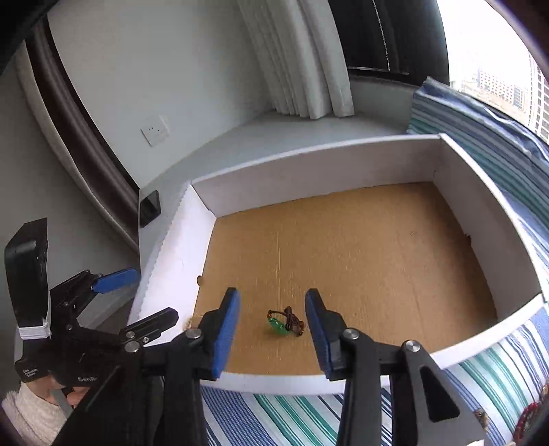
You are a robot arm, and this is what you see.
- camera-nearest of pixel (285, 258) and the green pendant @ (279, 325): the green pendant @ (279, 325)
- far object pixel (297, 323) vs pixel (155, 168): pixel (155, 168)
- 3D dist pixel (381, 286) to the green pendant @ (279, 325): 5.3 inches
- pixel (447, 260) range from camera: 8.5 inches
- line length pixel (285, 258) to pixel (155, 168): 27.1 inches
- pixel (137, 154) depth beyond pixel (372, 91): 6.7 inches
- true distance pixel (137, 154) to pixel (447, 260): 36.3 inches
